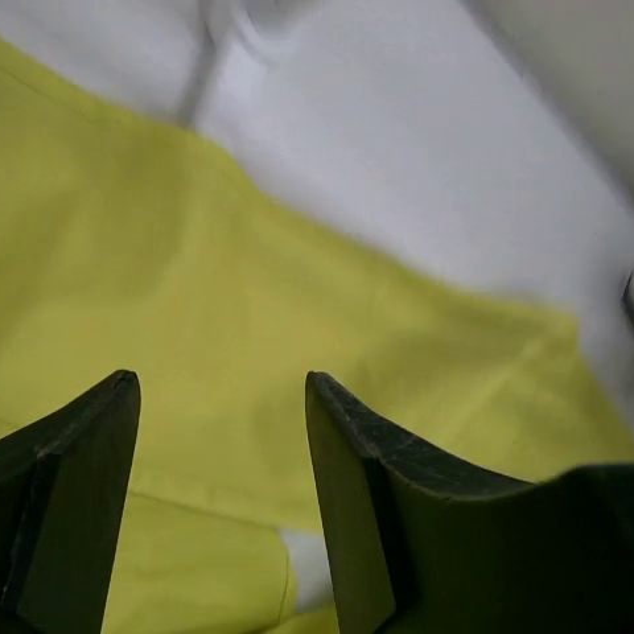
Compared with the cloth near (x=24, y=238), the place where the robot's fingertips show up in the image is lower.
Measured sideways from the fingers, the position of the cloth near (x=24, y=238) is 11 cm to the left.
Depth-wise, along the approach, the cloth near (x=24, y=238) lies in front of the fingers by 12 cm.
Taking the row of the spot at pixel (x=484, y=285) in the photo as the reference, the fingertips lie below it.
